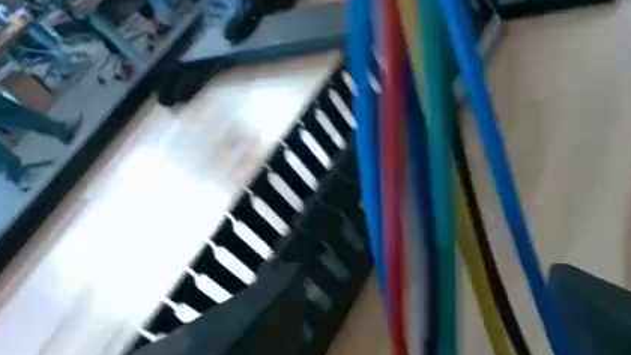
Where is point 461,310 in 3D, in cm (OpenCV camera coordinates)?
(5.7, 5.2, 18.1)

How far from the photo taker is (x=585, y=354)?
0.081 metres

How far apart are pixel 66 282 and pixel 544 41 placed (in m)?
0.377

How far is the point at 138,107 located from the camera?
581 mm

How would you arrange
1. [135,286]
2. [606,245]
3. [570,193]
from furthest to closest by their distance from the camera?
1. [135,286]
2. [570,193]
3. [606,245]

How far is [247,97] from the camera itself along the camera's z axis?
17.36 inches

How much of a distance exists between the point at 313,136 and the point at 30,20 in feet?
8.425

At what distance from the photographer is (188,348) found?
69 mm

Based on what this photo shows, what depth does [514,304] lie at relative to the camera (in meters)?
0.170

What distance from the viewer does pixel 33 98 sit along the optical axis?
2.400m

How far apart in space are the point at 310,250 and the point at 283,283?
0.323ft

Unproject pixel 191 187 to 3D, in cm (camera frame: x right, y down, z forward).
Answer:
(-9.2, 0.8, 38.3)

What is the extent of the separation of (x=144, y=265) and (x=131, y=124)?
0.265m

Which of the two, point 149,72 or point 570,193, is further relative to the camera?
point 149,72

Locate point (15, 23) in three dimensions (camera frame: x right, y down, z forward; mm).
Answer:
(-1295, -669, 2334)

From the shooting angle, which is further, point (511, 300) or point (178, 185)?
point (178, 185)

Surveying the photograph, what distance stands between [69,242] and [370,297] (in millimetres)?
324

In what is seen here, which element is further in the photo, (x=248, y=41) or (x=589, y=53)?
(x=248, y=41)

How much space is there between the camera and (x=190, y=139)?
1.470 ft

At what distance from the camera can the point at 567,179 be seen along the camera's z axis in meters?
0.192

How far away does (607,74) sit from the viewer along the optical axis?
0.216 meters

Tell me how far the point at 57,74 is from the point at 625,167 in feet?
8.769

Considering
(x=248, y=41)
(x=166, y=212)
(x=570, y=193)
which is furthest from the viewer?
(x=248, y=41)
